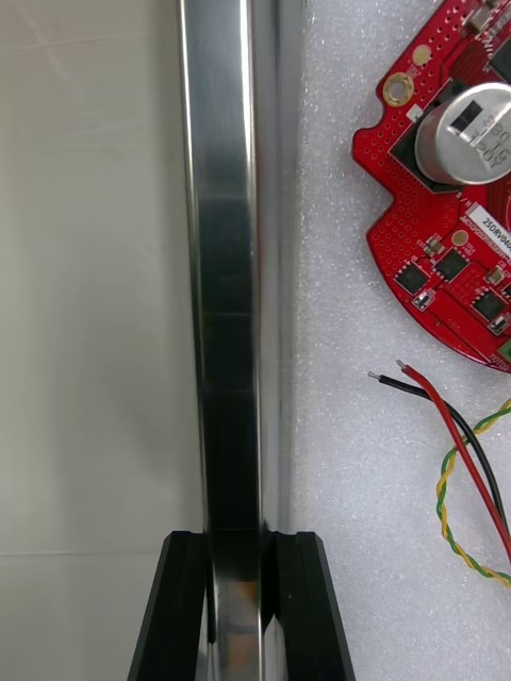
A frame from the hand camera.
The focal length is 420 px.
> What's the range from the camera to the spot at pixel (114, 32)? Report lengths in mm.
Approx. 89 mm
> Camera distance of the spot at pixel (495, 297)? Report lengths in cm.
Approx. 10 cm
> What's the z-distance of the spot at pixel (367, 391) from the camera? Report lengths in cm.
Approx. 11 cm
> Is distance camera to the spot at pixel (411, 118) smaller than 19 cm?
Yes
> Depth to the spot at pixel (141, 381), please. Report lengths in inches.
Approx. 4 in
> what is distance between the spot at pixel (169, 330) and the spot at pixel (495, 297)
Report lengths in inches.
Approx. 3 in
